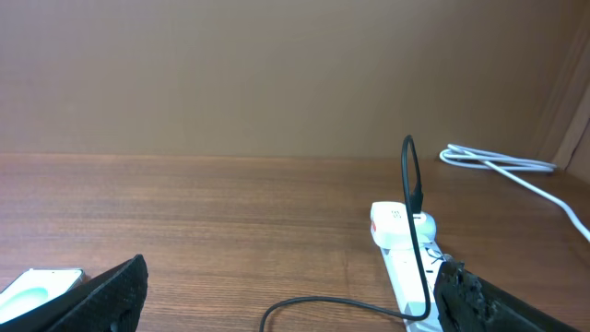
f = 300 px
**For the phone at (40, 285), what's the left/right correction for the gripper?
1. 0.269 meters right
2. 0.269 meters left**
2

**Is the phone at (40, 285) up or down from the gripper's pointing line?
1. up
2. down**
2

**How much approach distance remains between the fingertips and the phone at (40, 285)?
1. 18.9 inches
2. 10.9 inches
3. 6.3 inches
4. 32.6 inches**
3

